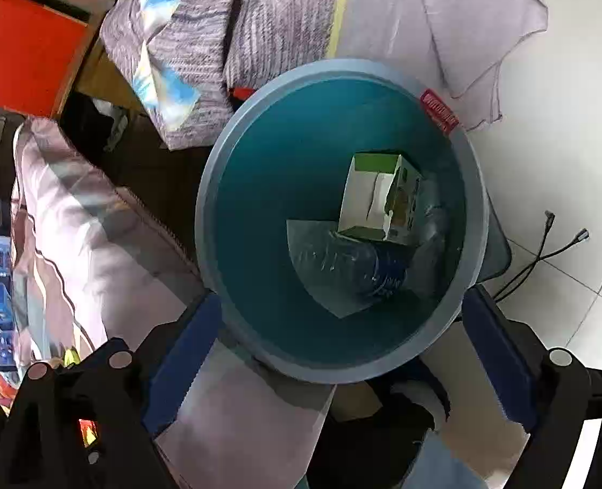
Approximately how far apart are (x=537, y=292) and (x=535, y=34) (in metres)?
0.512

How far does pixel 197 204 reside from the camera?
285 millimetres

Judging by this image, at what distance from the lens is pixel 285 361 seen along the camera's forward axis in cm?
23.0

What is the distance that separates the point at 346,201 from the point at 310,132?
0.095 metres

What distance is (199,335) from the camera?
10.2cm

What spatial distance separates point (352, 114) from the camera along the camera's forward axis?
278mm

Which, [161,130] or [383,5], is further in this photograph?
[161,130]

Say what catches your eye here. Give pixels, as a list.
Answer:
- crushed clear plastic bottle (352, 264)

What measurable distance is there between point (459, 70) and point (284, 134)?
267mm

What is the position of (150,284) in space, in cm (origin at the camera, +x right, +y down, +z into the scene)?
(-12.2, 3.5, 24.8)

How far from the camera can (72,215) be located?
297 mm

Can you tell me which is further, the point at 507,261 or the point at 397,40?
the point at 507,261

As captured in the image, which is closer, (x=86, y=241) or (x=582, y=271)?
(x=86, y=241)

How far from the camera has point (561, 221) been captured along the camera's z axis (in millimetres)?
442

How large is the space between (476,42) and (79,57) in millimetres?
640

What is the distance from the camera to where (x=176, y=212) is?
61.6 cm

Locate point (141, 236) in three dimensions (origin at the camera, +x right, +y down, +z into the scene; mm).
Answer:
(-151, -3, 288)

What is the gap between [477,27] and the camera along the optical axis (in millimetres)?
313
